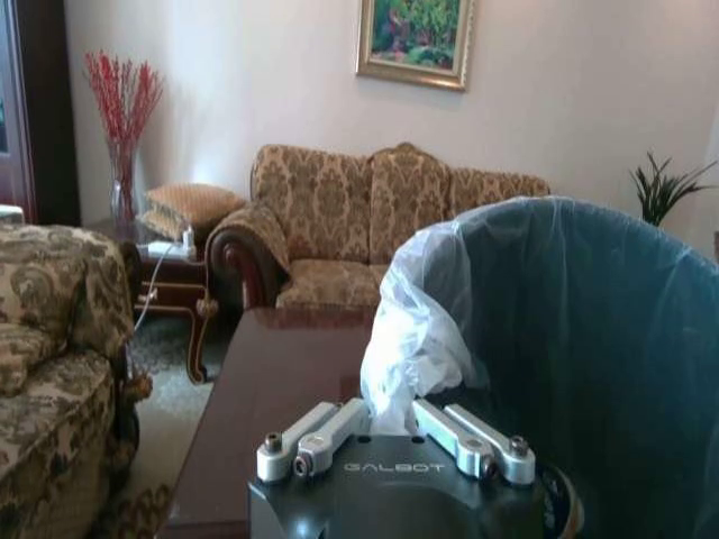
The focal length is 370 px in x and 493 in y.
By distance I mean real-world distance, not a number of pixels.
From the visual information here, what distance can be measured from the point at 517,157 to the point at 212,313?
7.658 feet

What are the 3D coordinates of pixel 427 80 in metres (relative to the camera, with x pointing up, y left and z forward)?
(1.017, -0.451, 2.597)

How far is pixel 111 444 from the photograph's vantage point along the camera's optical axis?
45.87 inches

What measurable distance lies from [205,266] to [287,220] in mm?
641

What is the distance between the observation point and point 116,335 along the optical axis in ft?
3.725

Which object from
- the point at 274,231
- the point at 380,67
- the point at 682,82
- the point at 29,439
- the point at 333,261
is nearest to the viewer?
the point at 29,439

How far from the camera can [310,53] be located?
2.470 meters

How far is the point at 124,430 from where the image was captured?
1.237m

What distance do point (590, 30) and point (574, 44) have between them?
139mm

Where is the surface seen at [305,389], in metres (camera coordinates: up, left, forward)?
(-0.225, 0.150, 0.924)

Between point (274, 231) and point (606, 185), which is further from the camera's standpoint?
point (606, 185)

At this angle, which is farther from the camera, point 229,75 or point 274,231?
point 229,75

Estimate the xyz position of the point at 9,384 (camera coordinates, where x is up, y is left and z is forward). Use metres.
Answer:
(-0.203, 0.837, 0.858)

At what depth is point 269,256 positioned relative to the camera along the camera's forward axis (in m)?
1.758

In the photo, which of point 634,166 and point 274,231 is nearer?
point 274,231

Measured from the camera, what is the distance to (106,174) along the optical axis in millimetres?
2401

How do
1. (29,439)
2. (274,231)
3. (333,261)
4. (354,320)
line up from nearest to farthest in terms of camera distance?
(29,439) → (354,320) → (274,231) → (333,261)

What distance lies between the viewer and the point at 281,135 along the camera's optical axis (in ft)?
8.296

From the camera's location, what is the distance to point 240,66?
2.418m

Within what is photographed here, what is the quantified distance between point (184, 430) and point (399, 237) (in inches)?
57.26

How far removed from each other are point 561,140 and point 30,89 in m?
3.443

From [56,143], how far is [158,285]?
1.096 metres

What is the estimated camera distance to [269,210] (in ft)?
7.334
